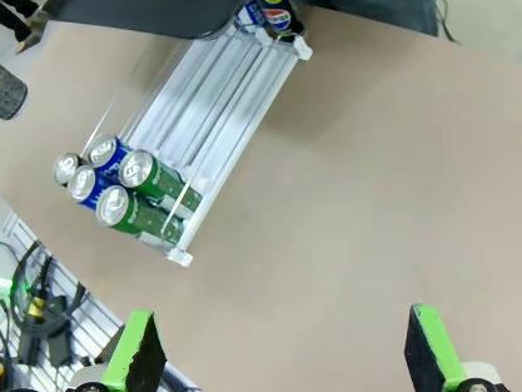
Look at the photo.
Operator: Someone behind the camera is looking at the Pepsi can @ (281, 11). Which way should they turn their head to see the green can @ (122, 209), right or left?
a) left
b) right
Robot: a
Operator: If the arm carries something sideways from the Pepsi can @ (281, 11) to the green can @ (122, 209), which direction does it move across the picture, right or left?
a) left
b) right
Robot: a
